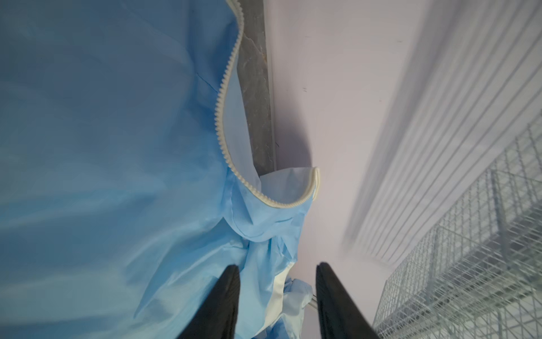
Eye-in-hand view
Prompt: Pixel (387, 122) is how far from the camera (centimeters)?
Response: About 26.8 cm.

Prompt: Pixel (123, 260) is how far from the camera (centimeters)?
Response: About 12.9 cm.

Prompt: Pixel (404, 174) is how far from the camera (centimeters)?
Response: About 29.8 cm.

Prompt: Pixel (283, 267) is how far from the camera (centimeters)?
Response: About 31.9 cm.

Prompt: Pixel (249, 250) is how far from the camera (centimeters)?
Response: About 27.7 cm.

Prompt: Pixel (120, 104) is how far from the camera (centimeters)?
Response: About 10.4 cm.

